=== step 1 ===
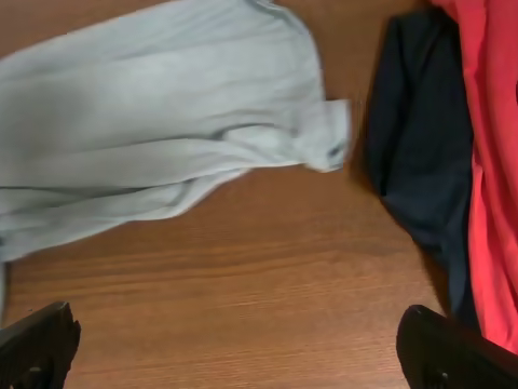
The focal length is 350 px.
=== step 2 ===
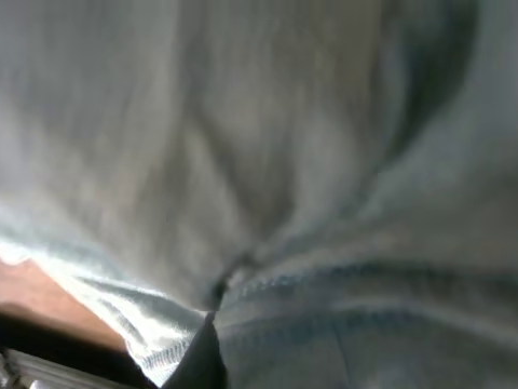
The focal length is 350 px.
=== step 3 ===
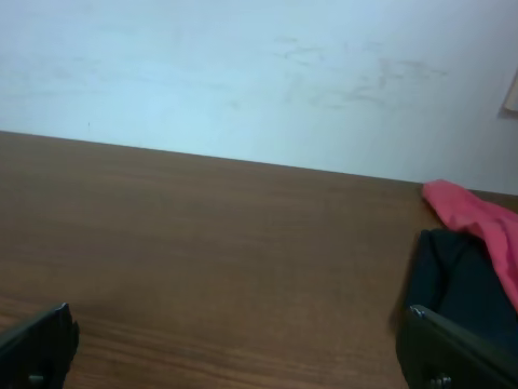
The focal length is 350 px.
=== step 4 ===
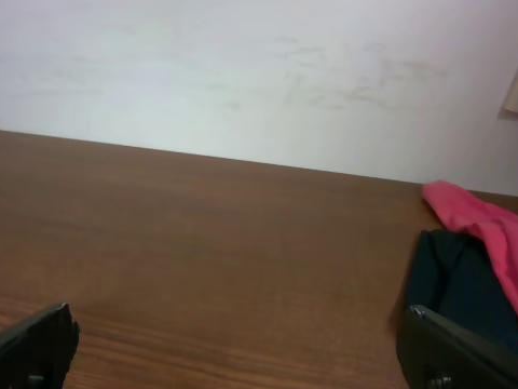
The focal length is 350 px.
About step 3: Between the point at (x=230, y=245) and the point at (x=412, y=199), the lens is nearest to the point at (x=230, y=245).
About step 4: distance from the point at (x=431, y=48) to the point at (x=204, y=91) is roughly 0.360 metres
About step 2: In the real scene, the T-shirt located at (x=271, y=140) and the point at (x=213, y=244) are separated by 0.047 metres, point to point.
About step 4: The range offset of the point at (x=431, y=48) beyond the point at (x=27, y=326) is 0.473 metres.
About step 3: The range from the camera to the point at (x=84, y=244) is 0.384 metres.
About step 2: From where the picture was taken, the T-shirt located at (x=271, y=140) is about 0.099 metres away.
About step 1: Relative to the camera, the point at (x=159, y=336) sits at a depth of 0.319 metres.
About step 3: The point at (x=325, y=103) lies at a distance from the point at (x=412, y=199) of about 0.211 metres.
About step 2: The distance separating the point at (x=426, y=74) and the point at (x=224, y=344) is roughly 0.074 metres.
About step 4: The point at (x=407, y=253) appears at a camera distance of 0.444 metres.
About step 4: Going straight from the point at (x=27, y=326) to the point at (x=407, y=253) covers 0.441 metres.
